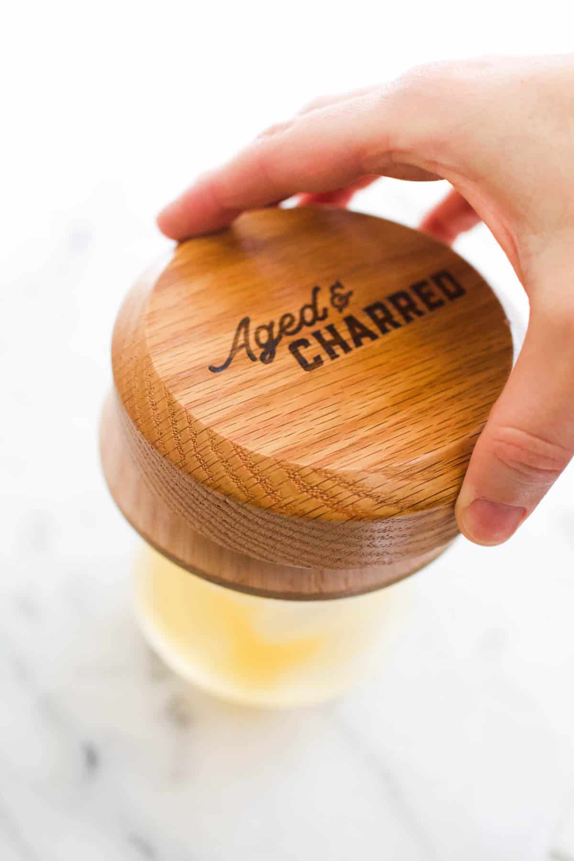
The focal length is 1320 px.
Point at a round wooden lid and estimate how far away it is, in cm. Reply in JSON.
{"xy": [303, 396], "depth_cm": 32.0}
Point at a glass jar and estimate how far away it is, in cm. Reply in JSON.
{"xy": [263, 634], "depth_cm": 39.5}
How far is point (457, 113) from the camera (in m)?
0.32
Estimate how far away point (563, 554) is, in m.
0.47
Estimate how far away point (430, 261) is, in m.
0.36
